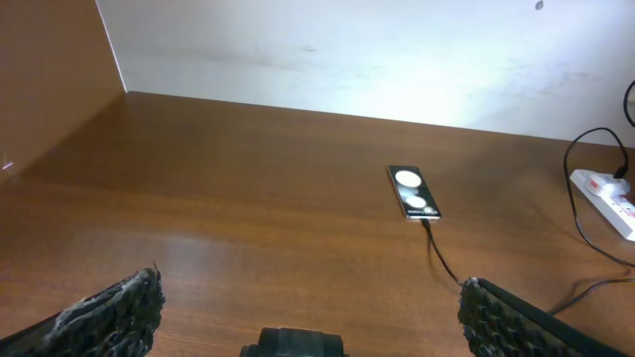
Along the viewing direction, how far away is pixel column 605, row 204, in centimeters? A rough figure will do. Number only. 68
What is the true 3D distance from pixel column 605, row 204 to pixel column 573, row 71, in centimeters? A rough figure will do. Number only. 37
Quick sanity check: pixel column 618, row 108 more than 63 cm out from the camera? Yes
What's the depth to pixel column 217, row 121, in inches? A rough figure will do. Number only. 32
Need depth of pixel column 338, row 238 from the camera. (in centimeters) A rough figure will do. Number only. 55
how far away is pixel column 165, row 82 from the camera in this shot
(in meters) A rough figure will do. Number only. 0.89
